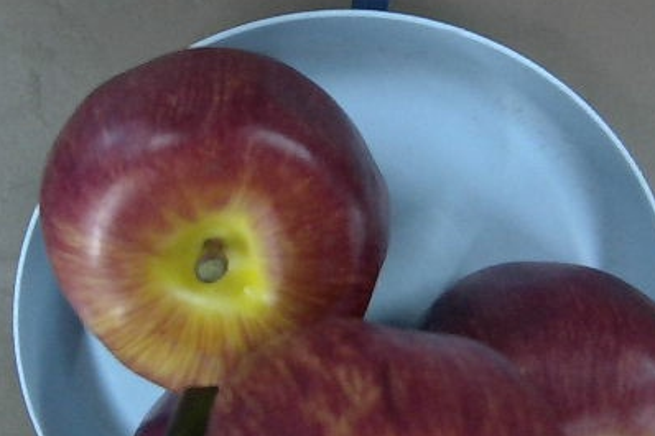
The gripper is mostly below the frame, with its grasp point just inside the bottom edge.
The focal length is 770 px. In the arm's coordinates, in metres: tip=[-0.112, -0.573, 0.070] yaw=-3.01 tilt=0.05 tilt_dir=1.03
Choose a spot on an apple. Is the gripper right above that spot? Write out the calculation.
Apple: pixel (639, 400)
Where the gripper would land: (334, 306)
Gap right in the image: about 0.062 m
Gap up in the image: about 0.004 m
Image right, in the arm's axes = (cos(yaw), sin(yaw)) = (cos(-3.01), sin(-3.01)) = (-0.991, -0.131)
Image up, in the arm's axes = (-sin(yaw), cos(yaw)) = (0.131, -0.991)
Move = gap right * image right + gap up * image up = 0.062 * (-0.991, -0.131) + 0.004 * (0.131, -0.991) = (-0.061, -0.012) m
Goal = tip + move = (-0.112, -0.573) + (-0.061, -0.012) = (-0.173, -0.585) m
Length of the move = sqrt((-0.061)^2 + (-0.012)^2) = 0.062 m
Lined up (within 0.02 m)? 0.062 >= 0.02, so no
